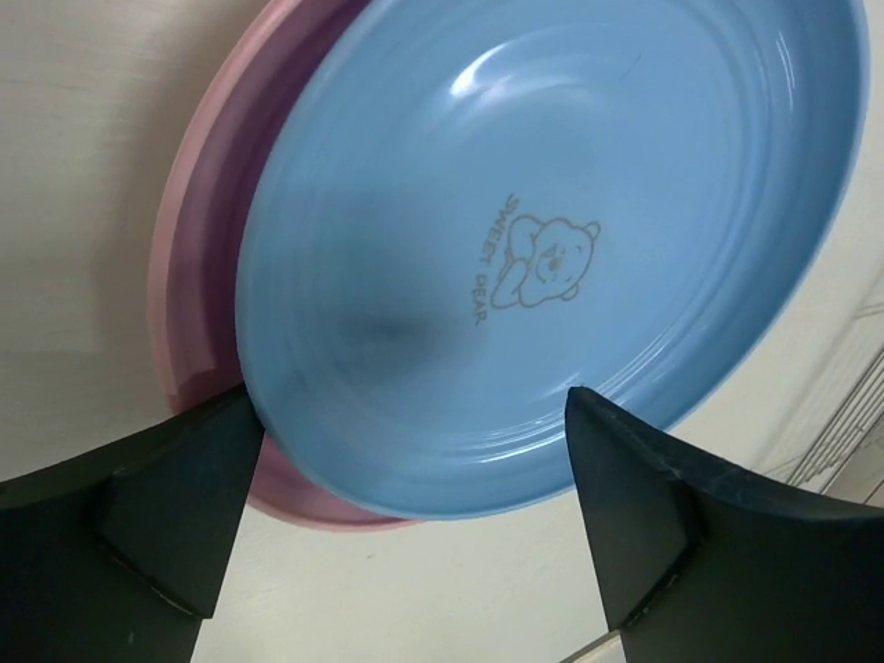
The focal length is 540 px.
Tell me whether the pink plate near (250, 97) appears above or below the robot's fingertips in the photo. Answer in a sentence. In the photo, the pink plate near (250, 97) is above the robot's fingertips.
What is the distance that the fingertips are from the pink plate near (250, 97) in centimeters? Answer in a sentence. I estimate 8.3 centimetres.
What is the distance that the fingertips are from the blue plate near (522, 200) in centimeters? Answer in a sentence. I estimate 6.9 centimetres.
